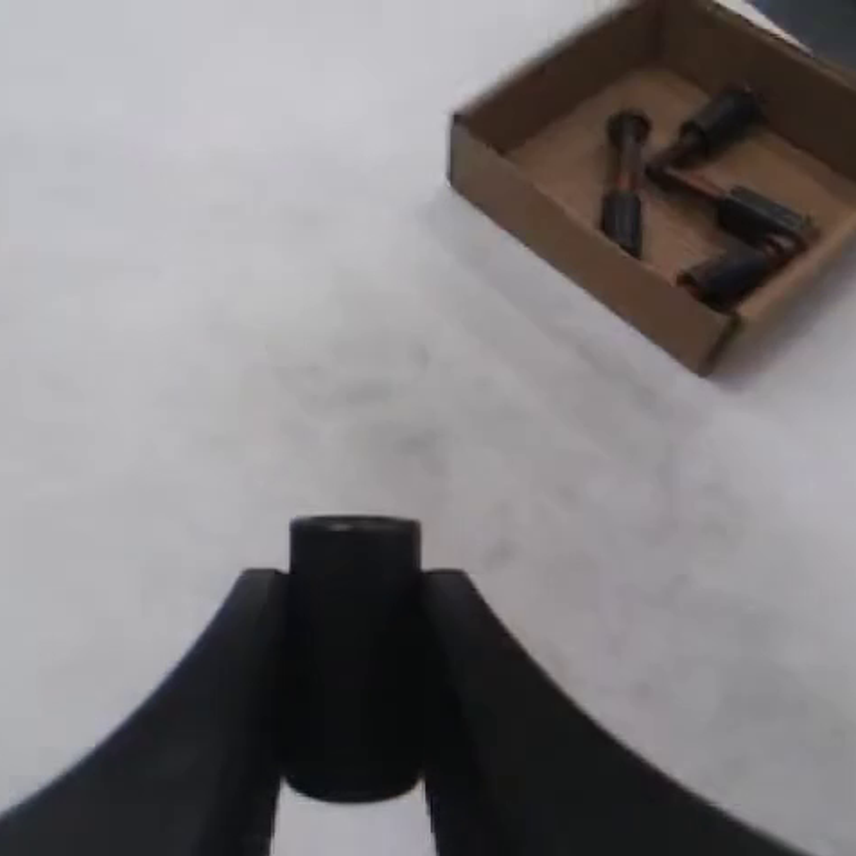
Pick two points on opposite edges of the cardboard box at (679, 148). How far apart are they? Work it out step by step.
Physical size ~ 16.0 cm
Endpoints: (551, 51), (828, 261)
Size in the image = sqrt((828 - 551)**2 + (261 - 51)**2) = 348 px
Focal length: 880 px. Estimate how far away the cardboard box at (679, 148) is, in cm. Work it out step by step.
Depth = focal length * physical size / size in the image = 880 * 16.0 / 348 = 40.5 cm
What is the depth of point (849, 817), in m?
0.278
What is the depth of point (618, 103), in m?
0.458
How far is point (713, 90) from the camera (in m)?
0.462
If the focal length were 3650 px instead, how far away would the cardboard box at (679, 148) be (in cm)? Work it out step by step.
Depth = focal length * physical size / size in the image = 3650 * 16.0 / 348 = 167.8 cm
